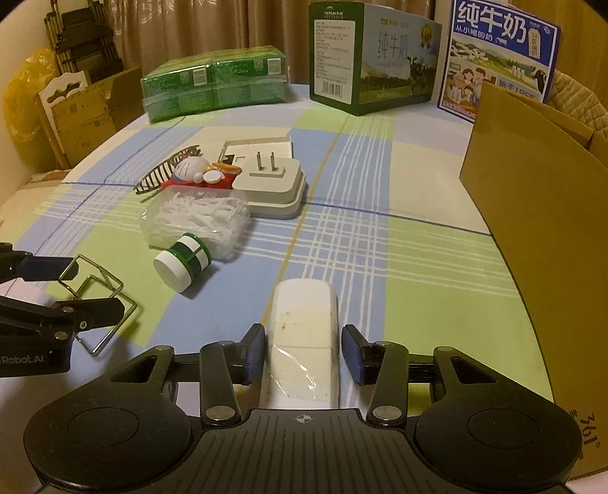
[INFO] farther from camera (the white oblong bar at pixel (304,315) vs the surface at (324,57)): surface at (324,57)
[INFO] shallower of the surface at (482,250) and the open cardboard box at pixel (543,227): open cardboard box at pixel (543,227)
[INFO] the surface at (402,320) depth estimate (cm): 18
